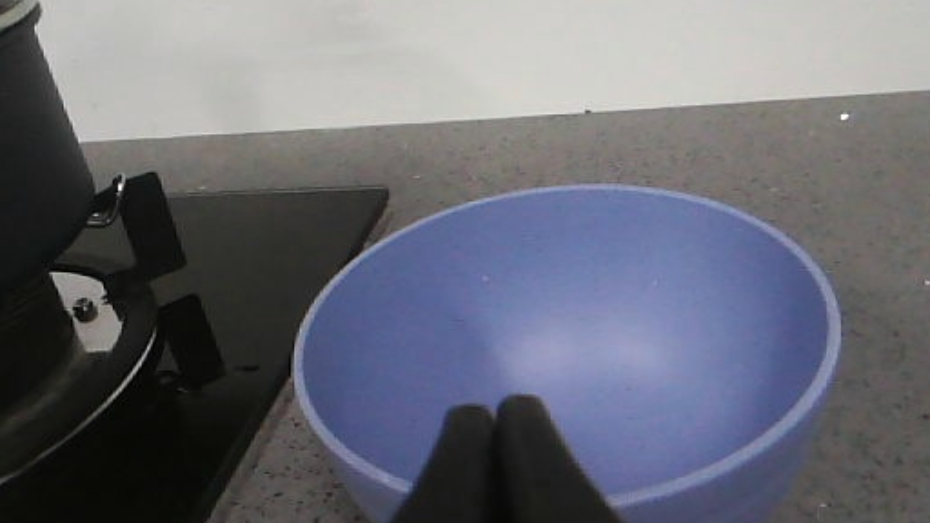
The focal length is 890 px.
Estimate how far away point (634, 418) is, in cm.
29.6
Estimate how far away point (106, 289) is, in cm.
40.4
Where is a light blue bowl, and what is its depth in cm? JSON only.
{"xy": [671, 327], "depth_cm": 30.7}
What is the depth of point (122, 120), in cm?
62.6
